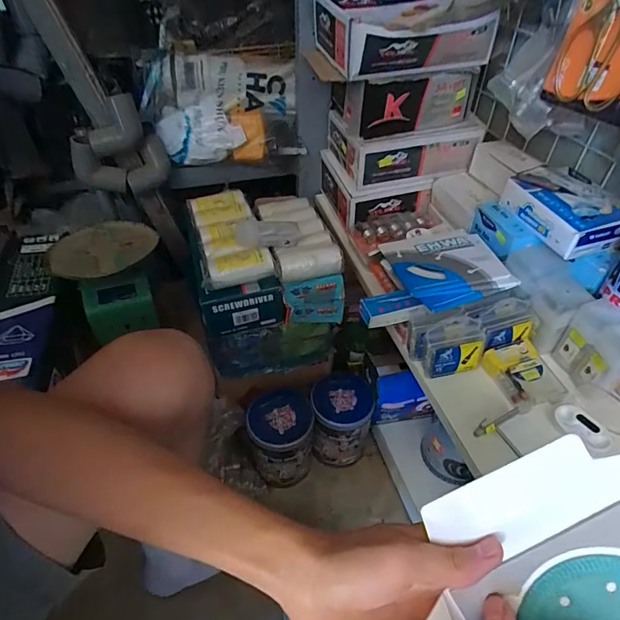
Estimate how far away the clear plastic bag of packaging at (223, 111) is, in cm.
76.3
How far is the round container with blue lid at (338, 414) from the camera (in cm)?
80.4
